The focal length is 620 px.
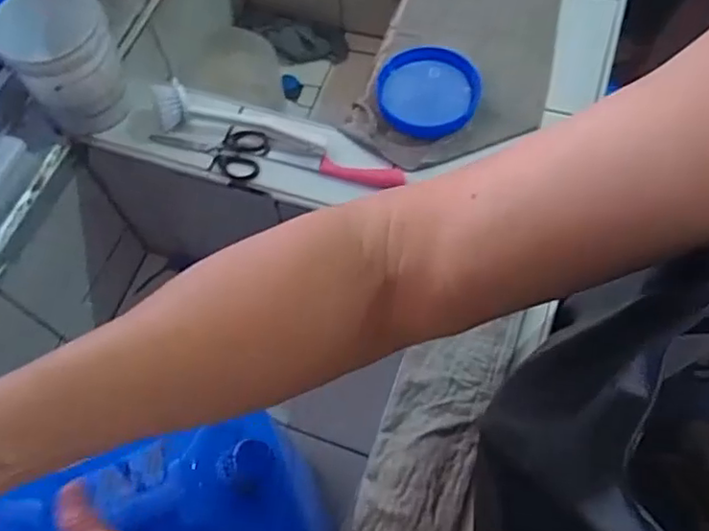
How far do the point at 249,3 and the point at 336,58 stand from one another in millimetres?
173

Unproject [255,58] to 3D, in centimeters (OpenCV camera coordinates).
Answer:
(-14.8, -31.0, 92.8)

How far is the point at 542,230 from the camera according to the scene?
290 millimetres

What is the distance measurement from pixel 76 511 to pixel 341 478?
1.592 feet

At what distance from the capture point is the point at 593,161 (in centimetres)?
27.4

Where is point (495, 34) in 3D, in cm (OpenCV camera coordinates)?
(18.1, -29.7, 79.2)

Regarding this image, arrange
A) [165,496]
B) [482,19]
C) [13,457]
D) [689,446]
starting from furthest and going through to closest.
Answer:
[482,19] → [165,496] → [13,457] → [689,446]

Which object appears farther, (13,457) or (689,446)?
(13,457)

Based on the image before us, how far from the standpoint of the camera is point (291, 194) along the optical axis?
705 millimetres

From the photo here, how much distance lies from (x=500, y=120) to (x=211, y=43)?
450 millimetres

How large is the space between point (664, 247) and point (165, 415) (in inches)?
10.64

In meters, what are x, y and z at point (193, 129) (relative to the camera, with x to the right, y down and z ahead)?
(-0.192, -0.162, 0.739)

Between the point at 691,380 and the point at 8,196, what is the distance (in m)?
0.707

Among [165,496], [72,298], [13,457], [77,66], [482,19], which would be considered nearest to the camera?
[13,457]

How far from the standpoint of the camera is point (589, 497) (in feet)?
0.850

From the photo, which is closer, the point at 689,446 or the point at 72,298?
the point at 689,446

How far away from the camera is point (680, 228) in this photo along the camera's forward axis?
26.7 cm

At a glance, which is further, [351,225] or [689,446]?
[351,225]

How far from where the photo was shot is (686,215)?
0.264 metres

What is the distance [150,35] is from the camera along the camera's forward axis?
880 mm

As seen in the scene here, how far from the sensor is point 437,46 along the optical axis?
2.511 feet

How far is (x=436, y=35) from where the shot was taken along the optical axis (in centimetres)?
78.0
